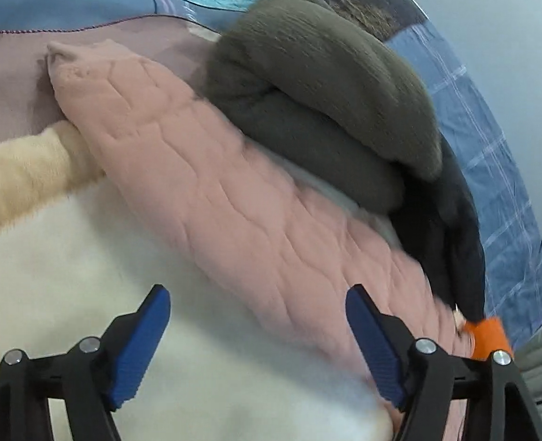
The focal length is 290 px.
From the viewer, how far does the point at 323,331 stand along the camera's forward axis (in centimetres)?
16.0

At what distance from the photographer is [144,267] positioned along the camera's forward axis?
13.3 cm

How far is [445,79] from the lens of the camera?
826 millimetres

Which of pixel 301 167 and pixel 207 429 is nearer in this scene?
pixel 207 429

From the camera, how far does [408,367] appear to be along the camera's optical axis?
2.67 inches

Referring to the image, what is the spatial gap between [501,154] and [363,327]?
1.175m

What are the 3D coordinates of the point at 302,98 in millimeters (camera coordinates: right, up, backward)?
(27, 101, -229)

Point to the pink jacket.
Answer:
(238, 201)

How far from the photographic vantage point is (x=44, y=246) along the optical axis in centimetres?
10.1

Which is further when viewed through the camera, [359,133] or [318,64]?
[359,133]

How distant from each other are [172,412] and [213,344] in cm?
4.3

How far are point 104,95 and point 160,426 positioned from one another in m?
0.163

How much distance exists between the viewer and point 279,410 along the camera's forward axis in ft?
0.461

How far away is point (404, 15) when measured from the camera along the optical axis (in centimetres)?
80.3

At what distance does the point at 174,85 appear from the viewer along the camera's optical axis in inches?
6.65

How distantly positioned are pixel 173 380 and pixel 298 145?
21.0 centimetres

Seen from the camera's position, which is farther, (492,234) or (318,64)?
(492,234)

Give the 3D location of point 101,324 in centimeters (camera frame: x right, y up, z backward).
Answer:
(-7.3, -4.6, -10.6)
